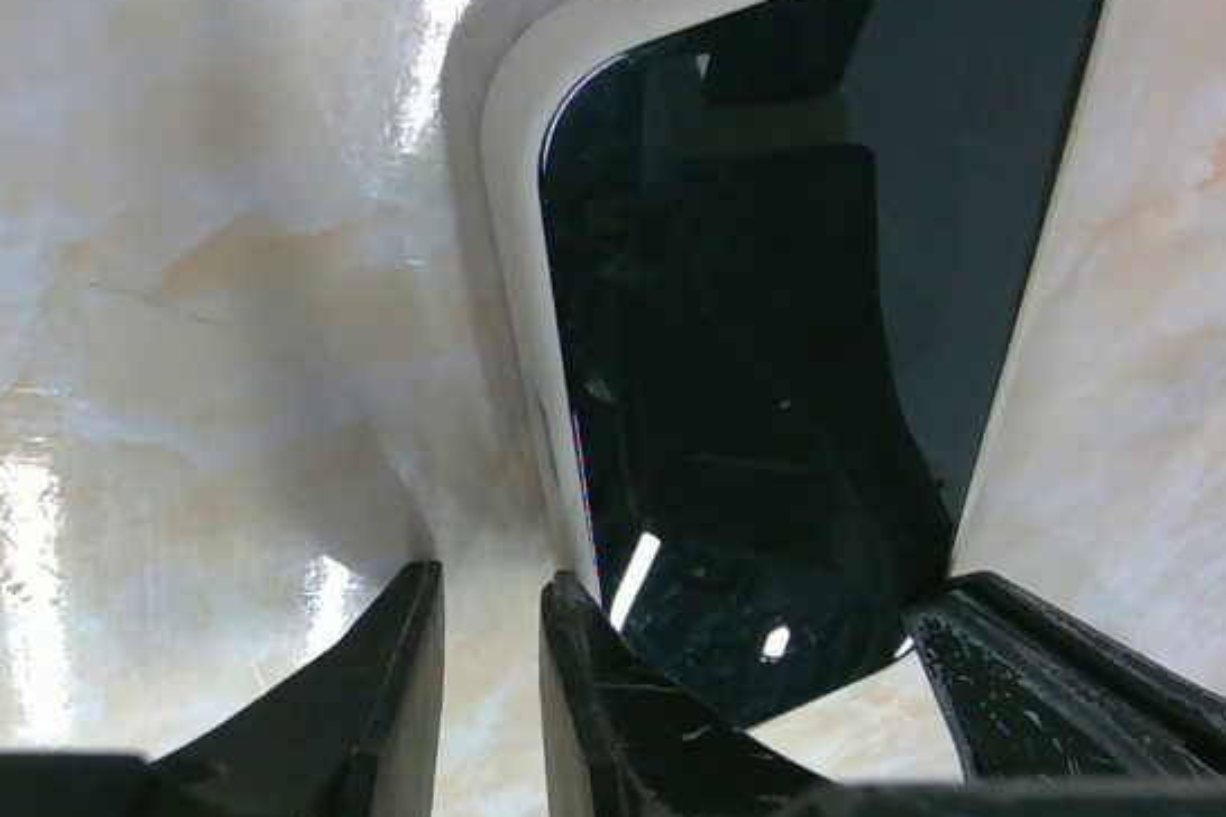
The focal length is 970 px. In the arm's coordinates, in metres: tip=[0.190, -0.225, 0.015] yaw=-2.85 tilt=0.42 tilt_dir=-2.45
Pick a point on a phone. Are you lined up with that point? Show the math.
Phone: pixel (773, 126)
Spot straight below the gripper: (468, 568)
Error right in the image ≈ 0.034 m
Error up in the image ≈ 0.069 m
Image right, in the arm's axes = (cos(yaw), sin(yaw)) = (cos(-2.85), sin(-2.85)) = (-0.958, -0.287)
Image up, in the arm's axes = (-sin(yaw), cos(yaw)) = (0.287, -0.958)
Move = error right · image right + error up · image up = 0.034 · (-0.958, -0.287) + 0.069 · (0.287, -0.958) = (-0.013, -0.076) m
Target = tip + move = (0.190, -0.225) + (-0.013, -0.076) = (0.177, -0.301) m
Distance to move = √((-0.013)² + (-0.076)²) = 0.077 m
Lined up (within 0.02 m)? 0.077 ≥ 0.02, so no
